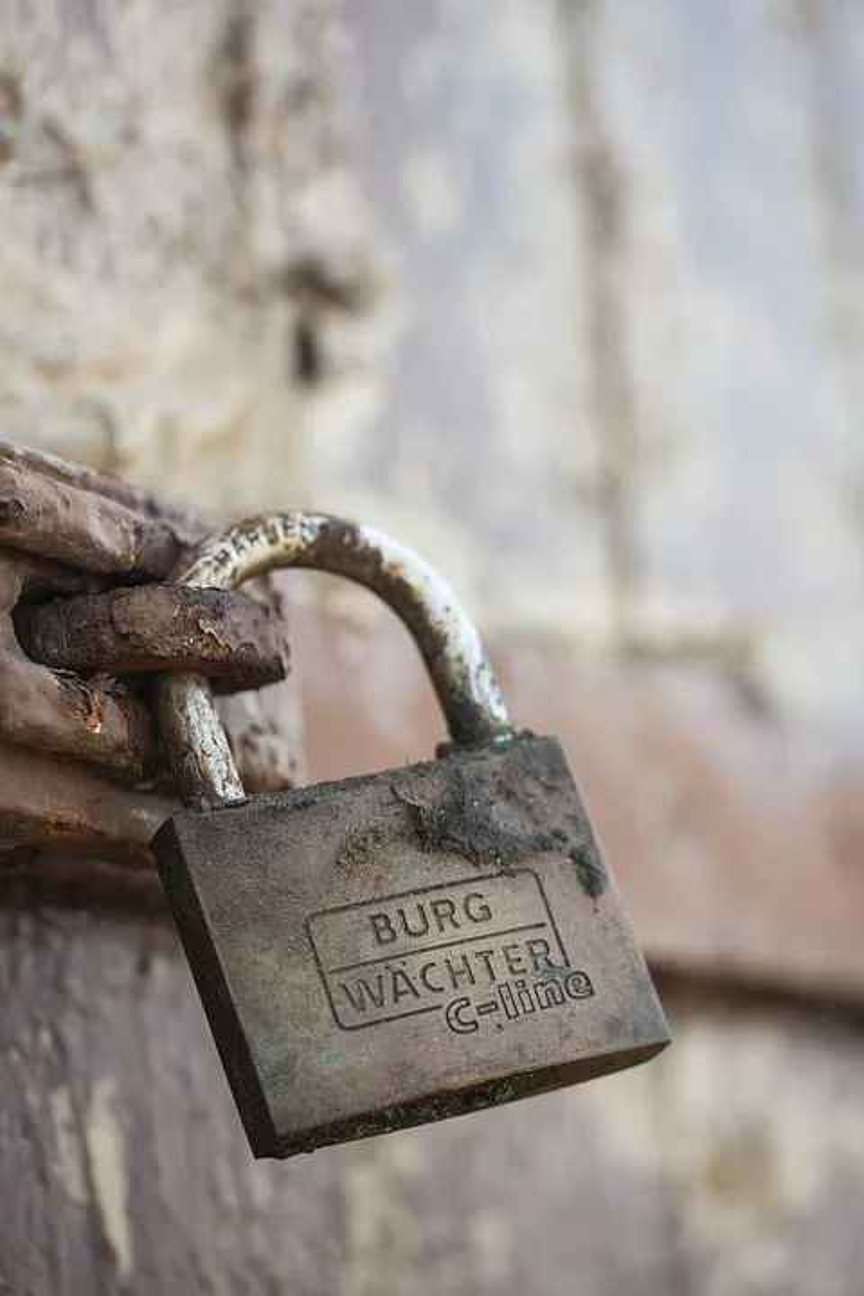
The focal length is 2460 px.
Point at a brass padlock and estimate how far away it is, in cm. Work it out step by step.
Position in the image: (396, 891)
Edge pixels: (261, 519), (472, 1107)
Apparent size = sqrt((472 - 261)^2 + (1107 - 519)^2) = 625 px
Actual size: about 6.9 cm
Depth = focal length * actual size / apparent size = 2460 * 6.9 / 625 = 27.2 cm
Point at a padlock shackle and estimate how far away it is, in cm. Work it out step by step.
Position in the image: (362, 567)
Edge pixels: (157, 683), (459, 607)
Apparent size = sqrt((459 - 157)^2 + (683 - 607)^2) = 311 px
Actual size: about 3.7 cm
Depth = focal length * actual size / apparent size = 2460 * 3.7 / 311 = 29.3 cm
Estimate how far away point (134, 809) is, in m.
0.29
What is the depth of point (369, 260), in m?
0.42
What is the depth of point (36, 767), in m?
0.27
